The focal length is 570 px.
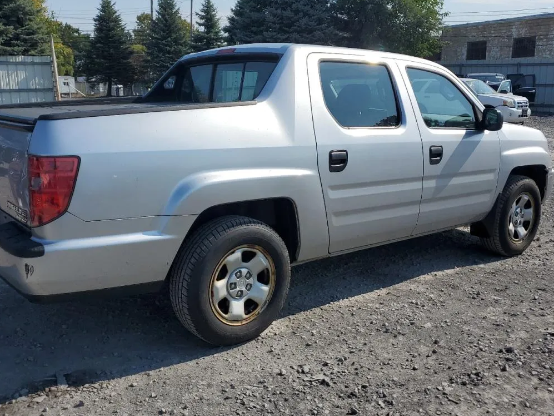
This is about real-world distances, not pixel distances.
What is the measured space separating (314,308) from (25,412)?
215cm

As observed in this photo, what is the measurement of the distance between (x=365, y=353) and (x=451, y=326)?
2.56ft

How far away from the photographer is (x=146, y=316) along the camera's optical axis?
13.3 feet

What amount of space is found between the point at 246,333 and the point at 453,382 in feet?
4.13

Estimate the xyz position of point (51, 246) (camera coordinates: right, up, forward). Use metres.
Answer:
(-1.18, -0.20, 2.92)

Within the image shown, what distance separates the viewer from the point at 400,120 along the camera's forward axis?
14.5 ft

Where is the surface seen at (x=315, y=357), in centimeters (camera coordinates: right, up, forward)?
(24, -92, 353)

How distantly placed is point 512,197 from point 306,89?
103 inches

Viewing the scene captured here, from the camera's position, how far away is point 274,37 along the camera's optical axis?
30039 millimetres

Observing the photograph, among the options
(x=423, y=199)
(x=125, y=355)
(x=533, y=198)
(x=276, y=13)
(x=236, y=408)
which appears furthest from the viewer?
(x=276, y=13)

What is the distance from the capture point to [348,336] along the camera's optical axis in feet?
12.6

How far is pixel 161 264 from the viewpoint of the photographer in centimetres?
326

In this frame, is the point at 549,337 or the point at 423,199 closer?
the point at 549,337

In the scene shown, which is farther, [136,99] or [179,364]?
[136,99]

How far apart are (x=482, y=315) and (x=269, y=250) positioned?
1730 mm

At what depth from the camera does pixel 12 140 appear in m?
3.16

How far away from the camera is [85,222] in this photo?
296 cm

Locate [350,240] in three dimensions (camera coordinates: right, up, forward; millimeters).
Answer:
(542, -238, 4200)

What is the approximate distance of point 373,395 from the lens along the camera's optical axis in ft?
10.2

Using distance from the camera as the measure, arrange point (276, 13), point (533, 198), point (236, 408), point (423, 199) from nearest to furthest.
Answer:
point (236, 408) < point (423, 199) < point (533, 198) < point (276, 13)

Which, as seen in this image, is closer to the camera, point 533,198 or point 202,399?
point 202,399

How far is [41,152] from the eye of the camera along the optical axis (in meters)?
2.86

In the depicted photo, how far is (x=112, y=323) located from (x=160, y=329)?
361mm
